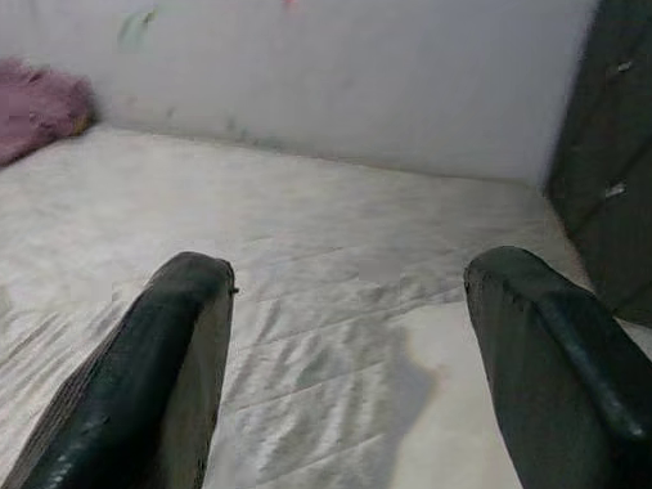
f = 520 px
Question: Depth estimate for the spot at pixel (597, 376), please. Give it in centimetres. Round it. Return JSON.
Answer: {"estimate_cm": 6}

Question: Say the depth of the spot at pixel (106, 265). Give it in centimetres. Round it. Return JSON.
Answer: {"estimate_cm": 83}

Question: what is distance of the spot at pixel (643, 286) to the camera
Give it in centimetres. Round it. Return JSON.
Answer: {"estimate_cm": 71}

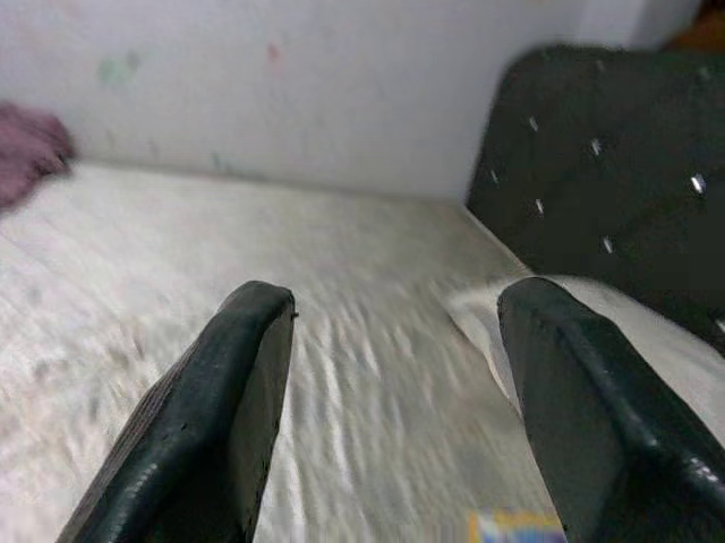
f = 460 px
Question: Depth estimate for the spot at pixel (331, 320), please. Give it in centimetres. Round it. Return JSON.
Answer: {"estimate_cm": 84}

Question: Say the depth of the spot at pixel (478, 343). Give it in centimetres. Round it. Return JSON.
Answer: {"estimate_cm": 80}

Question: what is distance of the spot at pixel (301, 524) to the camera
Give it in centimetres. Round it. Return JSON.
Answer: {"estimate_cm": 49}

